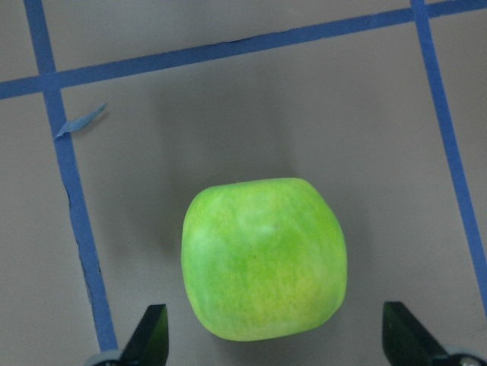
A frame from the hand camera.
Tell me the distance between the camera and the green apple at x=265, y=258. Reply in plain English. Somewhere near 16.2 centimetres.
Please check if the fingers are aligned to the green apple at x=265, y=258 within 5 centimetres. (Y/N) Y
